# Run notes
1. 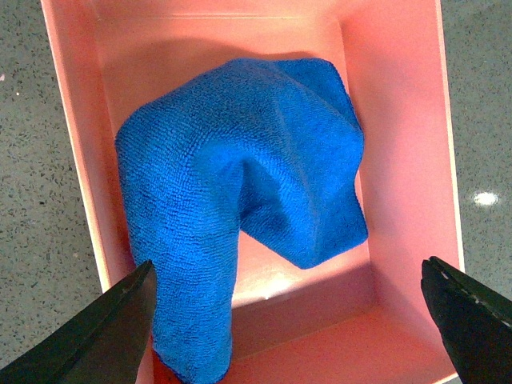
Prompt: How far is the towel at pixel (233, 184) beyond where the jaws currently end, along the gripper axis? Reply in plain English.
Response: Roughly 9.9 cm ahead of the tips.

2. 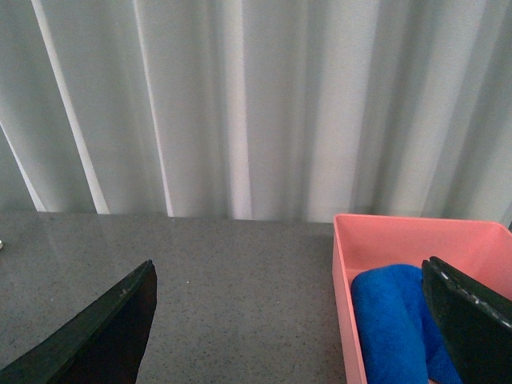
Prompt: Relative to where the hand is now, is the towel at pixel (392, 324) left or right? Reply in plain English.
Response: Should be right.

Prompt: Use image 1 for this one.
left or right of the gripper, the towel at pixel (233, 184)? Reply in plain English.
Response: From what I can see, left.

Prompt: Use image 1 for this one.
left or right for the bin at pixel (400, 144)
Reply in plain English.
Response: Right, no doubt.

